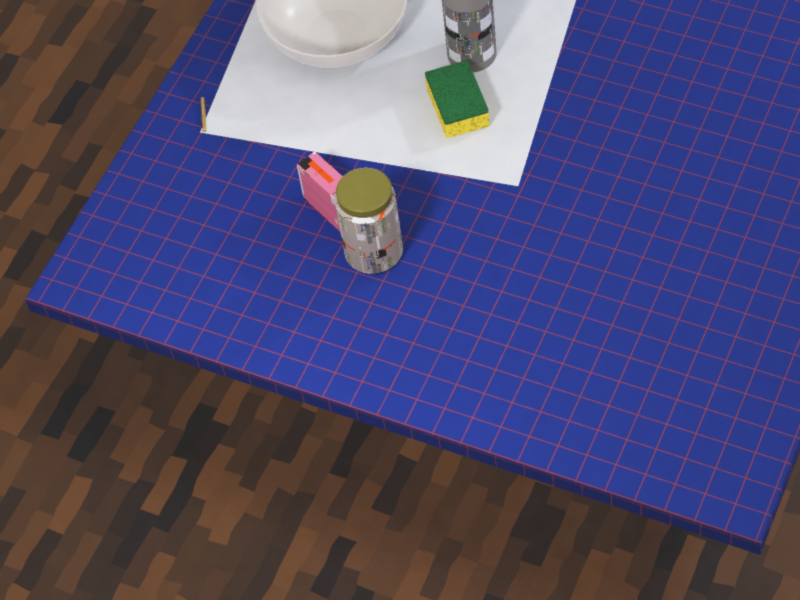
the depth at the jar @ (368, 220)?
=> around 242 cm
What's the z-distance of the spot at (337, 203) from the camera?
=> around 243 cm
What's the 3D distance the sponge @ (457, 99) to the jar @ (368, 220)?
=> around 27 cm
